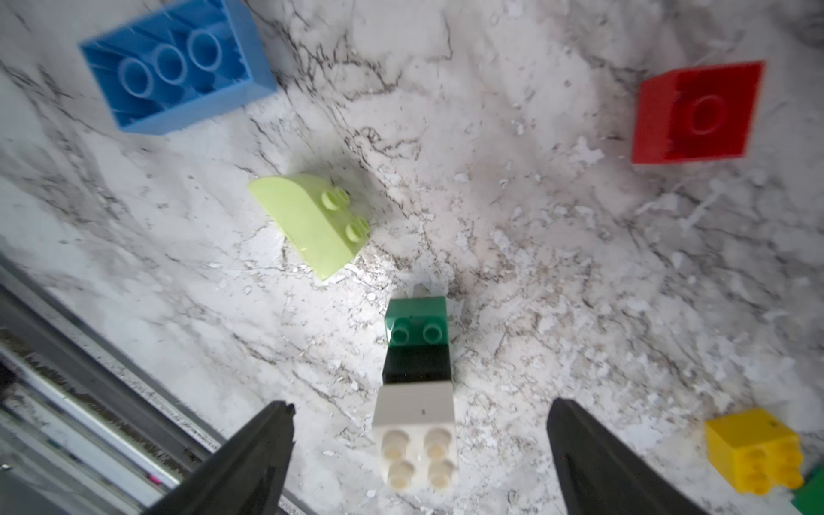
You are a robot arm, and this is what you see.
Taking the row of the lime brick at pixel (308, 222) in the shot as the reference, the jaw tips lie below it.
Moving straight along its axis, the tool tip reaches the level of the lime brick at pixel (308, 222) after 1.9 inches.
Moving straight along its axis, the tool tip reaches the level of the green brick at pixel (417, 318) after 2.0 inches.
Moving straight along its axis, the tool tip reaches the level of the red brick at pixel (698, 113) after 2.5 inches.
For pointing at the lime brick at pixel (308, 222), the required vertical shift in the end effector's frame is up.
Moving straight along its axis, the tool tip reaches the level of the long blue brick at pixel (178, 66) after 3.0 inches.
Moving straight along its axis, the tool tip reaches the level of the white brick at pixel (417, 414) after 0.4 inches.
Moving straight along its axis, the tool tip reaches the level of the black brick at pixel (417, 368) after 1.3 inches.
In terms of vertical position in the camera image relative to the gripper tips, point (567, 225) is further up.
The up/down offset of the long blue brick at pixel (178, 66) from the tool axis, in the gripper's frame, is 3.9 inches up.
